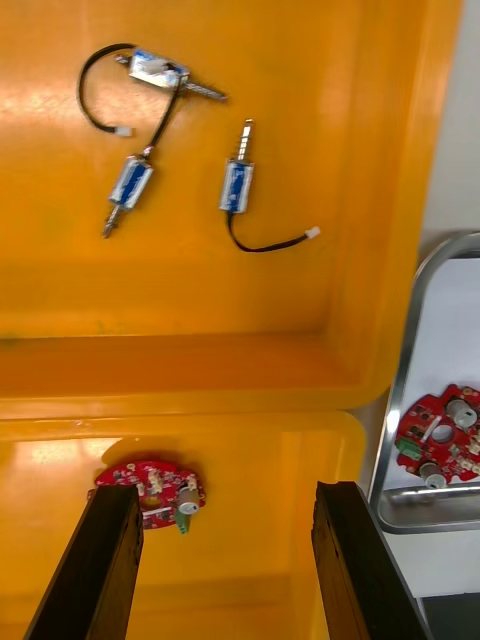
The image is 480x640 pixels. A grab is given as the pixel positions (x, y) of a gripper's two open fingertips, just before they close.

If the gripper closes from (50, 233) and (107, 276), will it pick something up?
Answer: No

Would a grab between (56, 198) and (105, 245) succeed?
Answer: No

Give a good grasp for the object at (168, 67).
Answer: [[105, 133], [182, 186]]

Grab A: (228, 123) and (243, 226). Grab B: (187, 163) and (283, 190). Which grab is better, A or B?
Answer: B

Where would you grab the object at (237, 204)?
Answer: [[205, 176], [264, 187]]

